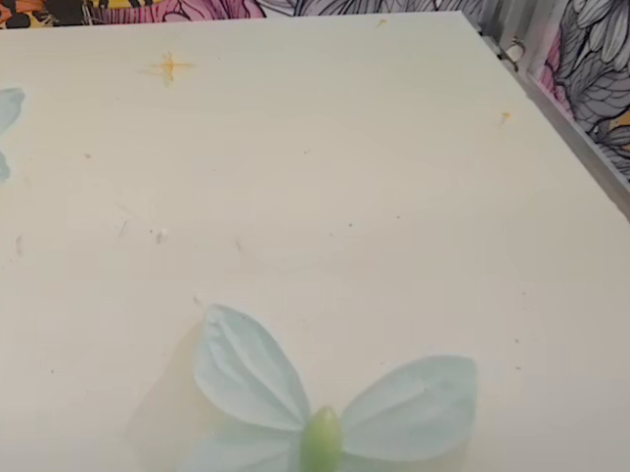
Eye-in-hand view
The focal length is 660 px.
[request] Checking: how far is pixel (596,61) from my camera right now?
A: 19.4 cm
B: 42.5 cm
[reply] B
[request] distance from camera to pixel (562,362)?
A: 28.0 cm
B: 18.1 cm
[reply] A
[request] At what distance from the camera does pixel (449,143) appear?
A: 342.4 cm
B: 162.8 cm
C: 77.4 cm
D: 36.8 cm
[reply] D
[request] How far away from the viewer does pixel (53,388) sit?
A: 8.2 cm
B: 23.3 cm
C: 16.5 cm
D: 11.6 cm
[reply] B
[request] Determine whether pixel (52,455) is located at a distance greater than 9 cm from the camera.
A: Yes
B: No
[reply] A
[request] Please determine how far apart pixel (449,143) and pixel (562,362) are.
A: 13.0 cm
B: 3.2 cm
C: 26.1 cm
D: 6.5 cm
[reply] A
